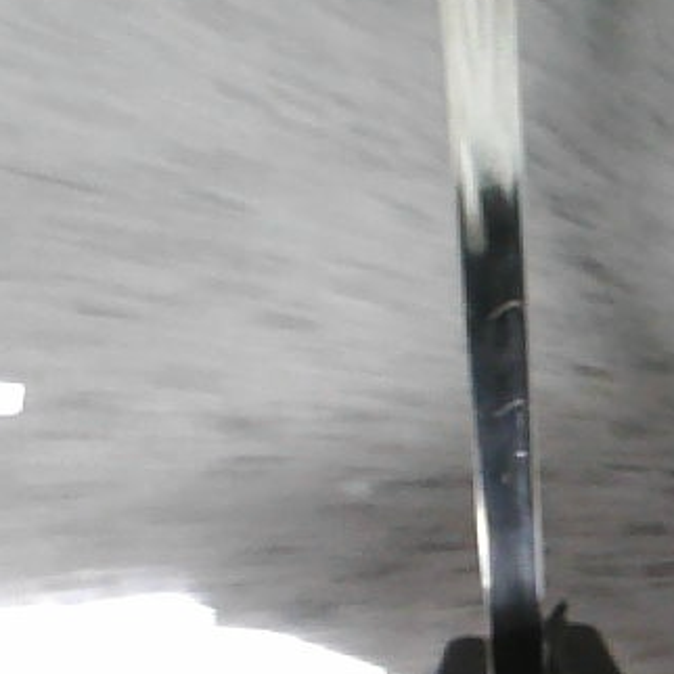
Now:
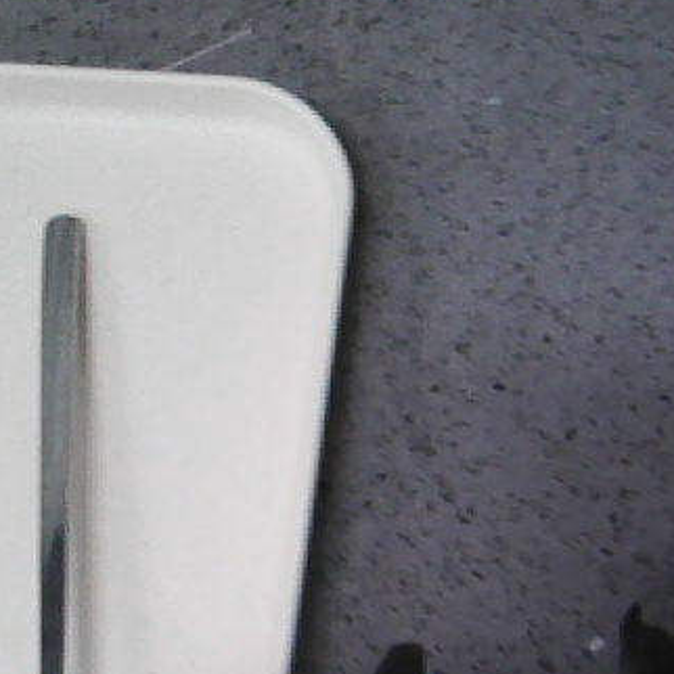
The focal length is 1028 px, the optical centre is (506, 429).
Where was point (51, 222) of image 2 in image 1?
out of view
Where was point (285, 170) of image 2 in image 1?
out of view
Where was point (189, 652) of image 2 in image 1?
out of view
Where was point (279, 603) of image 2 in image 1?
out of view
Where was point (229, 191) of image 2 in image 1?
out of view
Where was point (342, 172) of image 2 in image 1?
out of view
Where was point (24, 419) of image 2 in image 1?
out of view
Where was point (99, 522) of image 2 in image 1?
out of view
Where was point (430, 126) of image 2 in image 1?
out of view
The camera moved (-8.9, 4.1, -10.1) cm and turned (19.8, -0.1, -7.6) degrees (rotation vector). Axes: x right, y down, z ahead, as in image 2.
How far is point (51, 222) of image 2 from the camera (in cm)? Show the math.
Match in image 1: out of view, so can't triangulate
Depth ≈ 26.3 cm
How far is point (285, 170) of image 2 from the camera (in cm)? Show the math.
Match in image 1: out of view, so can't triangulate
Depth ≈ 26.6 cm
